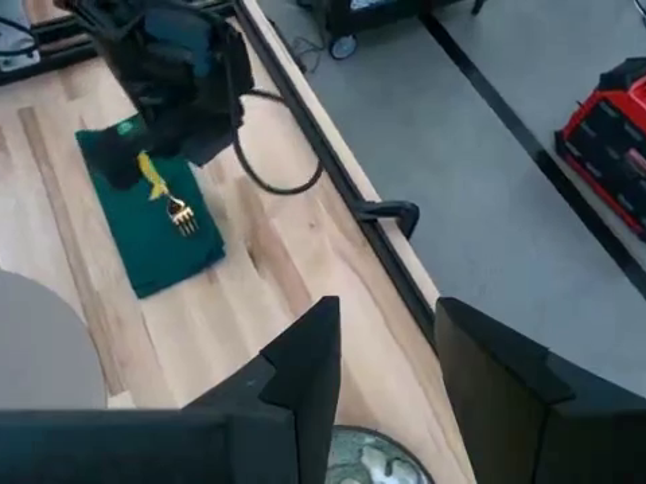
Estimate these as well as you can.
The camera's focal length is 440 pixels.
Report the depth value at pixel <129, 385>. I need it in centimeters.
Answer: I'd estimate 48.1 centimeters.
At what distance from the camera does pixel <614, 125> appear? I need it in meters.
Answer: The camera is 1.320 meters from pixel <614, 125>.
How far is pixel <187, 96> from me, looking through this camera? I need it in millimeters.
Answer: 383 millimeters.
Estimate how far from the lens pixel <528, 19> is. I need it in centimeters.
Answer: The depth is 189.4 centimeters.
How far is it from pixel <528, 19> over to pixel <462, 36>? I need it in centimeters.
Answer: Somewhere around 35.0 centimeters.
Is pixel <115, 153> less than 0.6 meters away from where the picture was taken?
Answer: yes
